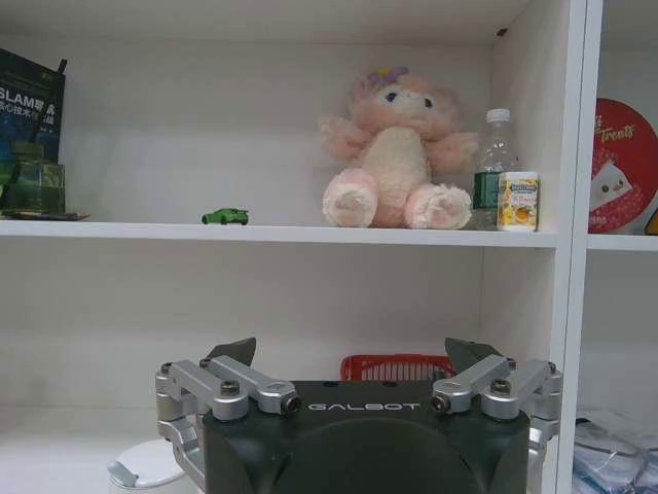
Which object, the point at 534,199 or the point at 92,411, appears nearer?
the point at 534,199

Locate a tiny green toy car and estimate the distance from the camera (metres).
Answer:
(226, 216), 0.581 metres

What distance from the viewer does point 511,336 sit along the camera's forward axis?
2.023 feet

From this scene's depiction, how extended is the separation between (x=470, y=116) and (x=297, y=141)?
1.019ft

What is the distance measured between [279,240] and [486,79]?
0.499m

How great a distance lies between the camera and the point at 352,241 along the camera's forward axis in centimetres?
49.4

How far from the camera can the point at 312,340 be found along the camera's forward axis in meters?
0.749

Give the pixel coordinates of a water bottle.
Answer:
[496, 165]

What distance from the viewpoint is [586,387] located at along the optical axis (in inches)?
29.78

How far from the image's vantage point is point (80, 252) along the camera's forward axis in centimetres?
73.9

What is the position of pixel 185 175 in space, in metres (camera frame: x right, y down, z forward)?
(-0.262, -0.140, 0.730)

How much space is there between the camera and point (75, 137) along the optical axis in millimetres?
726

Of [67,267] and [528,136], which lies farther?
[67,267]

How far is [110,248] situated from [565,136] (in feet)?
2.444

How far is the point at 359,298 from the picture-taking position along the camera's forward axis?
744mm

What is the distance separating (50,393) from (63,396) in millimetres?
24

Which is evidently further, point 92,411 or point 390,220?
point 92,411

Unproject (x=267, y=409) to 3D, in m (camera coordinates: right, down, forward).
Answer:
(-0.021, 0.052, 0.134)

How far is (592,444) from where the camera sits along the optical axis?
1.908 feet
